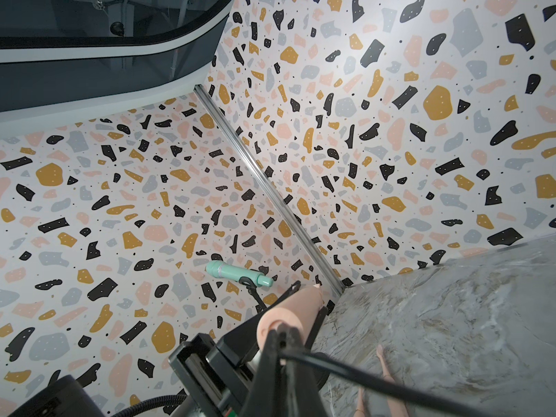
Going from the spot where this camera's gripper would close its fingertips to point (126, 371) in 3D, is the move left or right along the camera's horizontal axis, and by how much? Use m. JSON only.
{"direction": "left", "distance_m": 0.348}

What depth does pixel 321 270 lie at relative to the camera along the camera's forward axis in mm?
910

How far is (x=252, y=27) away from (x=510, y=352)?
90.6 cm

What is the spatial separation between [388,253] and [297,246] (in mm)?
325

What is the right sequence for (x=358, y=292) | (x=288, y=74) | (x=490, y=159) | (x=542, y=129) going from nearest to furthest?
(x=542, y=129) → (x=490, y=159) → (x=288, y=74) → (x=358, y=292)

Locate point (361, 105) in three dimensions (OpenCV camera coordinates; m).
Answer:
(0.218, -0.253, 0.606)

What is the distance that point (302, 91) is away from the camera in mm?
695

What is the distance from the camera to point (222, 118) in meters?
0.935

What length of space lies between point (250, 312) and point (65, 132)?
0.733 meters

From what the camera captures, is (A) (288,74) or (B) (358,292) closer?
(A) (288,74)

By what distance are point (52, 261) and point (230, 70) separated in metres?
0.728

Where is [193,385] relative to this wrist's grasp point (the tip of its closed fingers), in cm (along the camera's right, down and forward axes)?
(-5.7, 5.5, 5.6)

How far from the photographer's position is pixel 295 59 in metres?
0.670

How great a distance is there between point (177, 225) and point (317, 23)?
2.154 feet

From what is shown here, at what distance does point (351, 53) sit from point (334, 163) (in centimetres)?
27.4

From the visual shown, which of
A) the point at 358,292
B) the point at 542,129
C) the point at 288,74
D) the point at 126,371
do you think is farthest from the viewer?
the point at 358,292

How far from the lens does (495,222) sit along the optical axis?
522mm

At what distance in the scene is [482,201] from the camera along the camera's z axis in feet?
1.708

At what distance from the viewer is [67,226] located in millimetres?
602

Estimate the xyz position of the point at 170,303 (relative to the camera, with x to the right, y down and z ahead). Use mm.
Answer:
(-288, 239, 639)

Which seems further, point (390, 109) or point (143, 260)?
point (143, 260)

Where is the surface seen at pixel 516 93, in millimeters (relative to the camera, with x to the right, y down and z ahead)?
(445, -199, 423)

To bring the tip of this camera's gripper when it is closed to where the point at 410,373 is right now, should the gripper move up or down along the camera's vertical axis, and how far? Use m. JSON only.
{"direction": "down", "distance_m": 0.219}

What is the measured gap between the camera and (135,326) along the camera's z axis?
0.585 meters

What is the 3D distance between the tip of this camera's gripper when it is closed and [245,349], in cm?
7.8

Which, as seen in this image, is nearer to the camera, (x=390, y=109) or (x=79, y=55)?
(x=390, y=109)

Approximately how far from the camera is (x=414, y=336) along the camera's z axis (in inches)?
18.34
